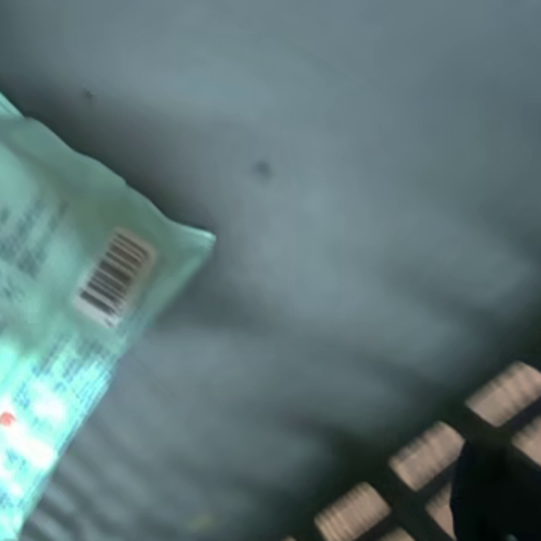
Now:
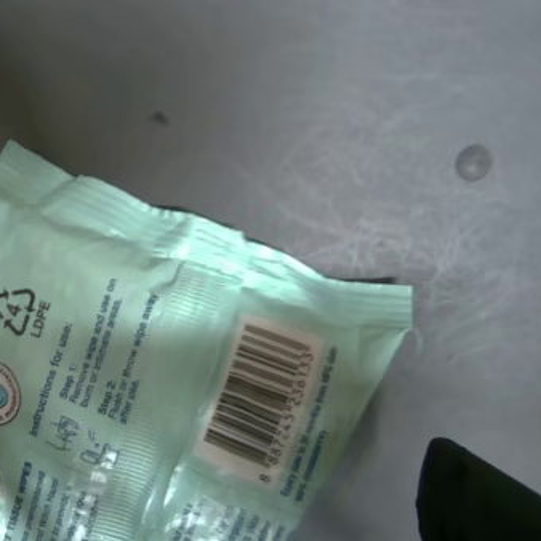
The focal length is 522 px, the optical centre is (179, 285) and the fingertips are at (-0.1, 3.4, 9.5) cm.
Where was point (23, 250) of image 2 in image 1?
out of view
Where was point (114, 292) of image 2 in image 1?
[42, 196]
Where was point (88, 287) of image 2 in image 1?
[25, 189]
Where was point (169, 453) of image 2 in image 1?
[55, 300]
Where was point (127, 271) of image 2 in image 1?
[52, 185]
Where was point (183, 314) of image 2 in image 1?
[81, 218]
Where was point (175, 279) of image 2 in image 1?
[80, 197]
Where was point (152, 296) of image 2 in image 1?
[65, 204]
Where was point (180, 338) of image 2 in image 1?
[77, 232]
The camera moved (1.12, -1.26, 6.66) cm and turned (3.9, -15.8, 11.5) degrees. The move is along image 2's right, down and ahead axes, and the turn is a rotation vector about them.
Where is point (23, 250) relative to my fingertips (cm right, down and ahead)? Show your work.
Same point in image 1: out of view, so can't triangulate
Depth by eye ≈ 10.3 cm
Right of the camera = (x - centre x) * depth / focal length = (23 - 179) * 10.3 / 522 = -3.1 cm
Down from the camera = (y - centre y) * depth / focal length = (250 - 285) * 10.3 / 522 = -0.7 cm
From the fingertips = (right, down, depth) - fingertips = (-3.1, -0.7, 10.3) - (-0.1, 3.4, 9.5) = (-3.0, -4.1, 0.8) cm
Between the fingers? no
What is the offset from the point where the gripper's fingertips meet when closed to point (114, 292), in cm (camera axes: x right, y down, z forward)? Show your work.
Same point in image 1: (42, 196)
Lens distortion: small
With the camera's turn undone = (42, 196) rotated by (-3.9, 15.8, -11.5) degrees = (178, 248)
Shift in x = 178 - 114 = 64 px
Pixels from centre = 178 - 179 = -1 px
Depth = (focal length * move right - pixels from centre * move ahead) / shift = (522 * 1.12 - (-1) * 6.66) / 64 = (584.64 - (-6.66)) / 64 = 591.3 / 64 = 9.2 cm
Right of the camera = (x - centre x) * depth / focal length = (114 - 179) * 9.2 / 522 = -1.1 cm
Down from the camera = (y - centre y) * depth / focal length = (292 - 285) * 9.2 / 522 = 0.1 cm
From the fingertips = (right, down, depth) - fingertips = (-1.1, 0.1, 9.2) - (-0.1, 3.4, 9.5) = (-1.0, -3.3, -0.3) cm
Between the fingers? no
